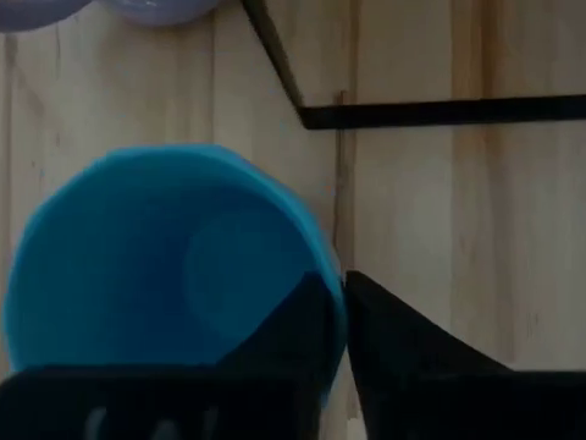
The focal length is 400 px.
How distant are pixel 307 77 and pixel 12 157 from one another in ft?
0.53

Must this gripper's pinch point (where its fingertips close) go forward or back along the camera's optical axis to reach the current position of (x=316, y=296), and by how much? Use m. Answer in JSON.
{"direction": "back", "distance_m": 0.022}

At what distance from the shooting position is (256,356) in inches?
2.42

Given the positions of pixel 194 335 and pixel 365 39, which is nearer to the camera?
pixel 194 335

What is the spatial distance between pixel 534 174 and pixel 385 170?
0.07 metres

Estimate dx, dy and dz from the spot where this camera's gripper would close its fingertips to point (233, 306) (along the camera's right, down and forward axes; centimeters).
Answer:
(-3.7, 1.4, 4.9)

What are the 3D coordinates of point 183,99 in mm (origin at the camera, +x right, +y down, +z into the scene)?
(-55, -60, 200)

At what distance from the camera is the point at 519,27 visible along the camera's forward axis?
177 millimetres

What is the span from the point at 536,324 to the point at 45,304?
0.633 ft

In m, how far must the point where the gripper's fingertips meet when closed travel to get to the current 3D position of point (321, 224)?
0.08

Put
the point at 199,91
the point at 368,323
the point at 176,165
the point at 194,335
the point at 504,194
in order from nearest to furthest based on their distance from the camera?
the point at 368,323 → the point at 176,165 → the point at 194,335 → the point at 504,194 → the point at 199,91

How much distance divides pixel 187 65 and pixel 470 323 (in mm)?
185

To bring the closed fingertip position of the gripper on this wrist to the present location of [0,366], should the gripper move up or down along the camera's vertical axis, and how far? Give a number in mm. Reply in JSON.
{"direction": "down", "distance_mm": 58}

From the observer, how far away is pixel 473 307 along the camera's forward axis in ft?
0.58

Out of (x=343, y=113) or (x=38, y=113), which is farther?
(x=38, y=113)

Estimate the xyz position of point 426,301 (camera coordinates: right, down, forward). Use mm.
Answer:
(62, 38, 182)

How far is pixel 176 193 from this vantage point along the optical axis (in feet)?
0.43

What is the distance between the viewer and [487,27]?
0.589 ft

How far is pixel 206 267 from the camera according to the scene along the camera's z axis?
0.16m

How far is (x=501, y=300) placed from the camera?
0.18m

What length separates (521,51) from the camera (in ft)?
0.58

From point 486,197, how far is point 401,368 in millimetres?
141

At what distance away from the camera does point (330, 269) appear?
0.303 ft

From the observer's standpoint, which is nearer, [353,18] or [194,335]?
[194,335]

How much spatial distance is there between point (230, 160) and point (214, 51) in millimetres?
117

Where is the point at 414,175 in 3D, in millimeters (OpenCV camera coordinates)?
(57, -21, 183)

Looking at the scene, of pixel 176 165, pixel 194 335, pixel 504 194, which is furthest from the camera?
pixel 504 194
